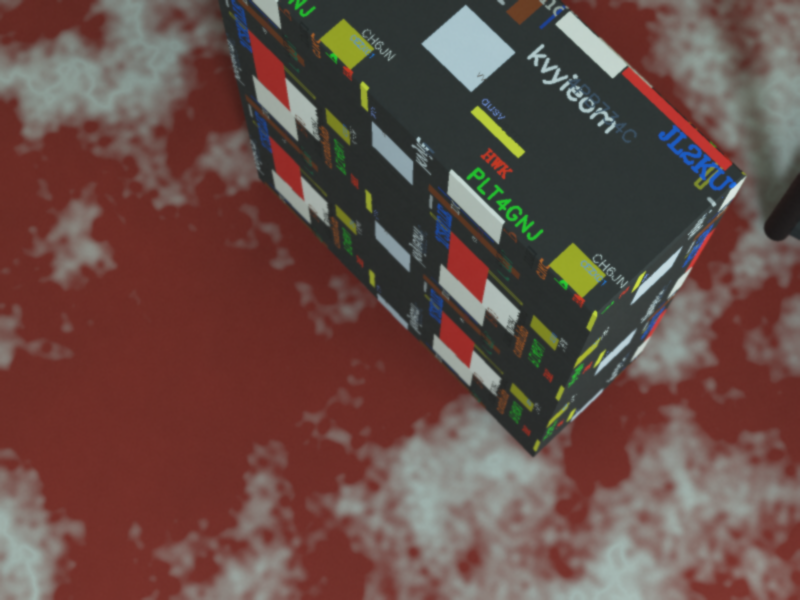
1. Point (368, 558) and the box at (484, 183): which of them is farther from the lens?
point (368, 558)
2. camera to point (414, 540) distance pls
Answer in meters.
~0.647 metres
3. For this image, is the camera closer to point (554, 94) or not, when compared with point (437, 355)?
yes
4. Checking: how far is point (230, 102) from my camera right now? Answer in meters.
~0.696 metres
